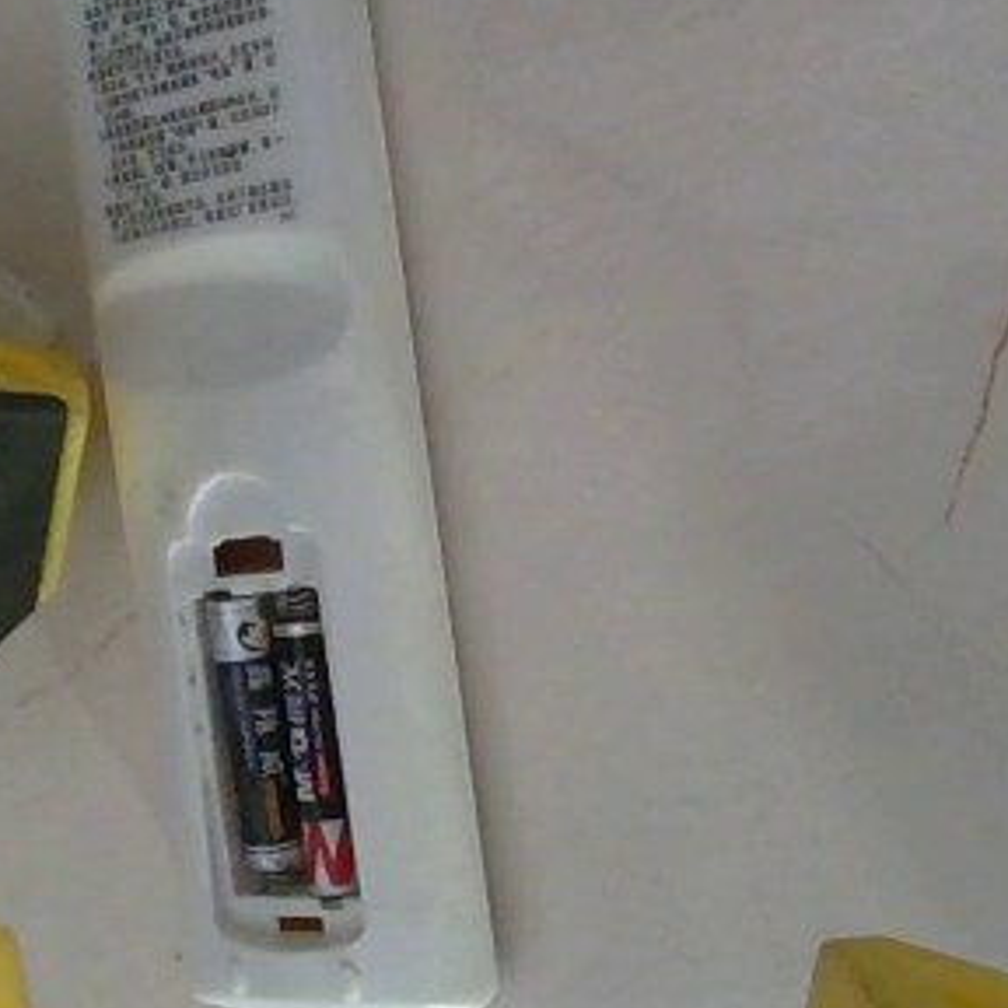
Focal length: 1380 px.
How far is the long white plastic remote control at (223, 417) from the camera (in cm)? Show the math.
Physical size: about 4.7 cm
Edges: (113, 433), (422, 390)
Size in the image = sqrt((422 - 113)^2 + (433 - 390)^2) = 312 px
Depth = focal length * physical size / size in the image = 1380 * 4.7 / 312 = 20.8 cm
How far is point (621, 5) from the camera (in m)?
0.189
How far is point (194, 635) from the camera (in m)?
0.206
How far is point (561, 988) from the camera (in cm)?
20.9
